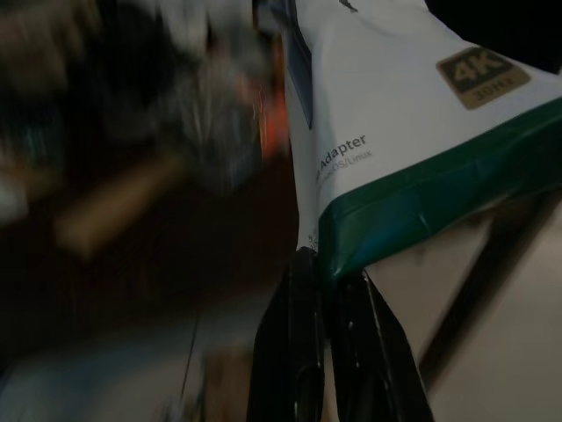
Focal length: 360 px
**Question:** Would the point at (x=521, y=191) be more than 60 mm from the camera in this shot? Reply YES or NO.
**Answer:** YES

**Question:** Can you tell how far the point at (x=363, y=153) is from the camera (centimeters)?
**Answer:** 9.3 cm

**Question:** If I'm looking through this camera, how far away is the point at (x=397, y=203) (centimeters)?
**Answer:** 8.1 cm

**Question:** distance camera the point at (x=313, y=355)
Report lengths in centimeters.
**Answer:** 6.8 cm

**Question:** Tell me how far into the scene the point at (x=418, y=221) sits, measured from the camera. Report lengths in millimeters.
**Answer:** 80 mm

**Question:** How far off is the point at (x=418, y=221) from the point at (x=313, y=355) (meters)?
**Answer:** 0.037 m

